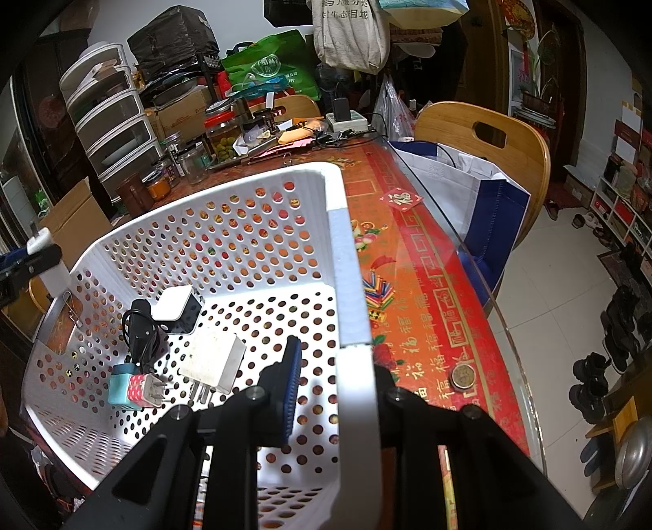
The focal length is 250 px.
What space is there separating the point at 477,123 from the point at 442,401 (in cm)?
60.7

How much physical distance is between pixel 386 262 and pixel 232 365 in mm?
186

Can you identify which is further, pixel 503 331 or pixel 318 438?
pixel 503 331

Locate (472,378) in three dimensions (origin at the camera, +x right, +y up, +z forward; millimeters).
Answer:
(118, -78, 164)

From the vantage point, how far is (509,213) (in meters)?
0.378

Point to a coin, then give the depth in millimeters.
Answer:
(463,375), 168 millimeters

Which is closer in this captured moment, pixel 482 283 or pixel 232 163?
pixel 482 283

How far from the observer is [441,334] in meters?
0.200

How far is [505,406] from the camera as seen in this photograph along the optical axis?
14.3 centimetres

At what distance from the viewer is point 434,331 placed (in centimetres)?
20.4

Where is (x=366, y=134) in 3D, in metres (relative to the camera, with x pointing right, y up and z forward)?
(0.111, 0.382, 0.575)

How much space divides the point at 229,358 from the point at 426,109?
694 mm

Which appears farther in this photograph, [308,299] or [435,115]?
[435,115]

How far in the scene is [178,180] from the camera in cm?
63.8

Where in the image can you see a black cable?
(141, 332)

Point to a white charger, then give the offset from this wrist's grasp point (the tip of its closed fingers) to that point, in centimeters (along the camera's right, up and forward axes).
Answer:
[212,359], offset (-9.4, -2.9, 5.7)

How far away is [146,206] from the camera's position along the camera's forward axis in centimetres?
55.2

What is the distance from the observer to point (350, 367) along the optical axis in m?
0.069

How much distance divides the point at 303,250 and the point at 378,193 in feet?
0.686

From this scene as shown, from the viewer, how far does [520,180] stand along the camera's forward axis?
351 millimetres
